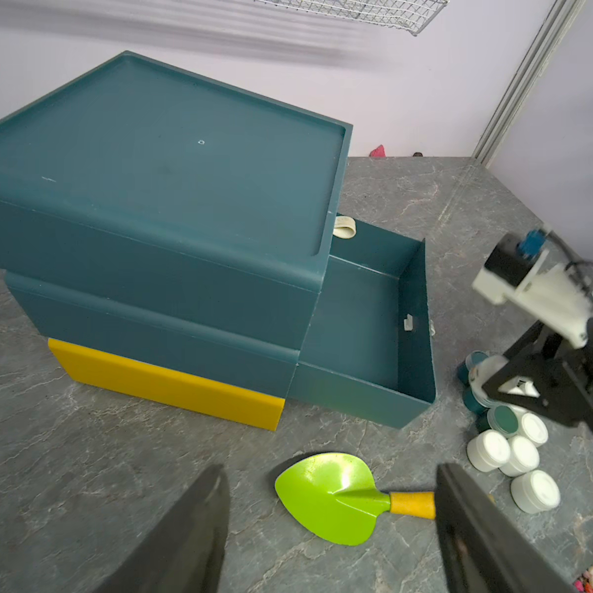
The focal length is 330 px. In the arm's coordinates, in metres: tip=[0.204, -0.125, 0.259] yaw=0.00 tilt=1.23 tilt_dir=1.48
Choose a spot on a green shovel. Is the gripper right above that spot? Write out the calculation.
Green shovel: pixel (333, 495)
Going straight down, the gripper lands at: (256, 572)
Error right in the picture ≈ 0.064 m
Error up in the picture ≈ 0.055 m
Picture right, in the arm's axes = (cos(yaw), sin(yaw)) = (cos(0.00), sin(0.00)) = (1.000, 0.000)
Picture up, in the arm's axes = (-sin(yaw), cos(yaw)) = (0.000, 1.000)
Move = error right × picture right + error up × picture up = 0.064 × (1.000, 0.000) + 0.055 × (0.000, 1.000) = (0.064, 0.055) m
Goal = tip + move = (0.204, -0.125) + (0.064, 0.055) = (0.268, -0.070) m
Length of the move = √(0.064² + 0.055²) = 0.084 m
Lined up (within 0.02 m)? 0.084 ≥ 0.02, so no
